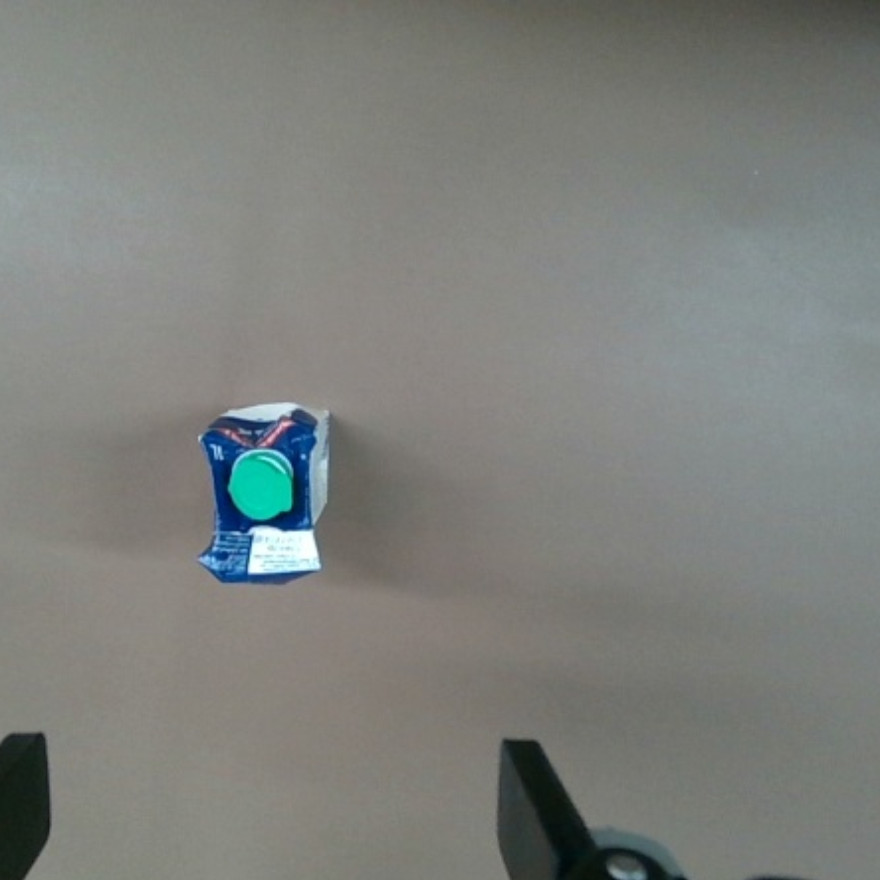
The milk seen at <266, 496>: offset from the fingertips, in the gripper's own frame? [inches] 0.7in to the left; 1.0in up; 8.4in forward
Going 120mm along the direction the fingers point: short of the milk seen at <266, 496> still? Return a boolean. true
